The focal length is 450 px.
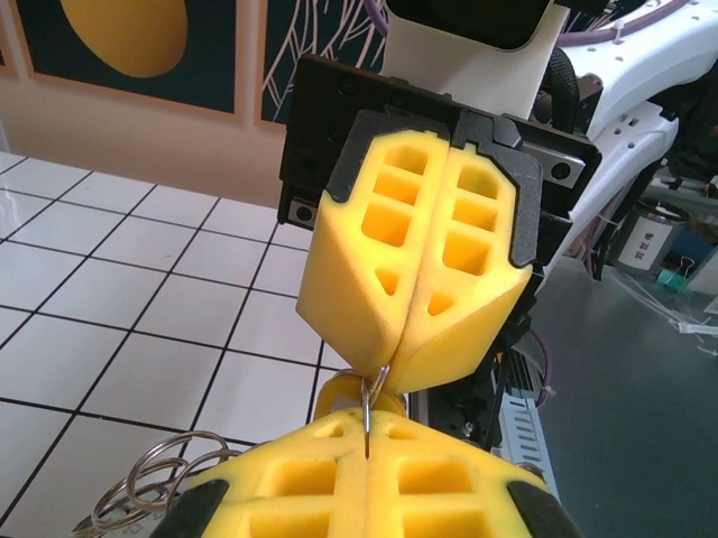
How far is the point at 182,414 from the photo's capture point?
401 mm

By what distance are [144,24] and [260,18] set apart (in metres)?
0.170

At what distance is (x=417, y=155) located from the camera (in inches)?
4.56

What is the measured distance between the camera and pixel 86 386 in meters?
0.404

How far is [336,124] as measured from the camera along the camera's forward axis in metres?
0.142

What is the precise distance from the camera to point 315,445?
75 millimetres

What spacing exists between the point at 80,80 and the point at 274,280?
454mm

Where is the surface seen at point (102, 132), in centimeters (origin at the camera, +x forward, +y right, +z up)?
(71.6, -41.4, 22.6)

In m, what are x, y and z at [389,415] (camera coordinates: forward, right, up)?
(0.086, 0.006, -0.028)

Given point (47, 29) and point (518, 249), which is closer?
point (518, 249)

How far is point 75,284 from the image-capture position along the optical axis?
499mm

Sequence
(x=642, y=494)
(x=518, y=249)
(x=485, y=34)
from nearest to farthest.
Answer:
1. (x=518, y=249)
2. (x=485, y=34)
3. (x=642, y=494)

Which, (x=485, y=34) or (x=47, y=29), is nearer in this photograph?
(x=485, y=34)

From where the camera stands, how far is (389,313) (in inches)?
3.37

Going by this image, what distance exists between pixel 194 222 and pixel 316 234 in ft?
1.899

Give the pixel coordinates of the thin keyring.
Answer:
[375,395]

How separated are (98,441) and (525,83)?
40.7 cm

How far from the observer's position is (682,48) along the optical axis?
0.318 meters
